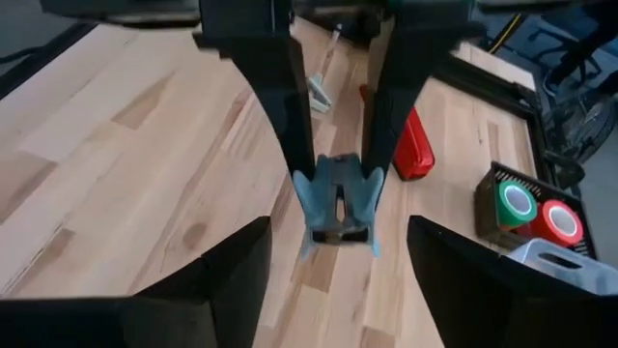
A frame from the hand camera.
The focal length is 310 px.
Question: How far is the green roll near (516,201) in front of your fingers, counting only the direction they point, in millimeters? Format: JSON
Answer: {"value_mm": 284}

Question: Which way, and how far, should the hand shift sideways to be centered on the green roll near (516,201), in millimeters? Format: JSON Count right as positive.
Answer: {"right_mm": 262}

